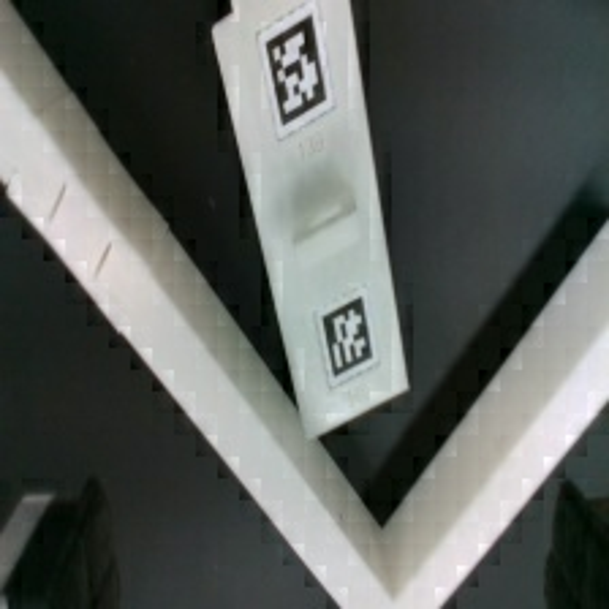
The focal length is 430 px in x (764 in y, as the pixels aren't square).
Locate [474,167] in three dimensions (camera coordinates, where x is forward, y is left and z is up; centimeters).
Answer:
(20.0, -7.7, 3.5)

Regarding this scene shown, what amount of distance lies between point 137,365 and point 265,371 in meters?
0.065

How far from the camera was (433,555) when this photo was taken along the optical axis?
0.218 m

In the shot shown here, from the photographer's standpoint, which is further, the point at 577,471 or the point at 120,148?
the point at 577,471

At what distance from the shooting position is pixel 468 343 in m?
0.223

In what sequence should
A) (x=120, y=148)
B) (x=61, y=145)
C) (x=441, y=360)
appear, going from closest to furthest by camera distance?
1. (x=61, y=145)
2. (x=120, y=148)
3. (x=441, y=360)

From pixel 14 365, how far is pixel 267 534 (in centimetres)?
14.0

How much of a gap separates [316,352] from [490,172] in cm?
9.4

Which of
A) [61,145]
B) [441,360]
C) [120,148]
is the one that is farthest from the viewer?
[441,360]

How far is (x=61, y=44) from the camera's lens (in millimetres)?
180

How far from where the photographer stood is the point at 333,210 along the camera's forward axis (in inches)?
7.10

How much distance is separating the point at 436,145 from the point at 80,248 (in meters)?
0.154

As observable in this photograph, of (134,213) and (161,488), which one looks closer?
(134,213)

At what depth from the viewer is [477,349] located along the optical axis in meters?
0.224

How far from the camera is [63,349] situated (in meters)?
0.215

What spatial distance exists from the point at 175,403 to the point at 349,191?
0.111m

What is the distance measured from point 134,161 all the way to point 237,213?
1.85 inches

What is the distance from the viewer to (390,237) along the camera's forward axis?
0.207 m

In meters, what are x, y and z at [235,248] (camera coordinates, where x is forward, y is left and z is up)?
(0.205, 0.035, 0.014)

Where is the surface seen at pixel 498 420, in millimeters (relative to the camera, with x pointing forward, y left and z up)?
(215, -95, -34)

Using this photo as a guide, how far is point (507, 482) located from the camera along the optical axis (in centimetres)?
20.7

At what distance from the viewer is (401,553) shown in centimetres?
23.3

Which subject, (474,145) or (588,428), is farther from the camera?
(588,428)
